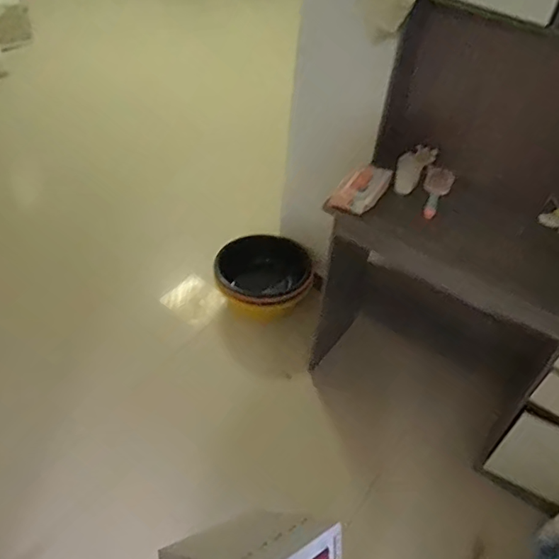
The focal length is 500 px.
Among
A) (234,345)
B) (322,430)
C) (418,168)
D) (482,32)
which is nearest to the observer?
(482,32)

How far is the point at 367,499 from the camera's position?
141.1cm

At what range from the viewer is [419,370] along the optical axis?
4.876 ft

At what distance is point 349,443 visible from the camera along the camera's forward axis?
1485 mm

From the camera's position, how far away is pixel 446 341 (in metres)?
1.457

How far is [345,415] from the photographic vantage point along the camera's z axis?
1.520m

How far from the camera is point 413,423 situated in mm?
1455

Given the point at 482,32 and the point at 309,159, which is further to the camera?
the point at 309,159

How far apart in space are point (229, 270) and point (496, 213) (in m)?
0.978

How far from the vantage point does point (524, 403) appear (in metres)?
1.280

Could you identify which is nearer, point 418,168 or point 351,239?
point 418,168

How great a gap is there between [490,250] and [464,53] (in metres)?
0.533

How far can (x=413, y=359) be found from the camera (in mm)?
1501

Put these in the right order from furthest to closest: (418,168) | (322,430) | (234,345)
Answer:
(234,345)
(322,430)
(418,168)

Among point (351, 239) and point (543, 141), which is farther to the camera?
point (351, 239)

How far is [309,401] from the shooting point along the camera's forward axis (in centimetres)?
158.8

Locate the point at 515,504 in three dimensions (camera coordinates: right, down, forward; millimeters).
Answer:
(636, 606, 1326)

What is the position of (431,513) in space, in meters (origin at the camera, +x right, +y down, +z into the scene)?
(0.423, 0.650, 1.367)

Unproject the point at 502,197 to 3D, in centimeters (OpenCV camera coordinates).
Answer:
(62.0, -22.7, 139.8)

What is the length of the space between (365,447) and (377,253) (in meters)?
0.585

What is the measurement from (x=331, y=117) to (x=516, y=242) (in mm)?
780

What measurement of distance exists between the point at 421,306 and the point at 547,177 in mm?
488

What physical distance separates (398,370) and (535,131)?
2.466ft
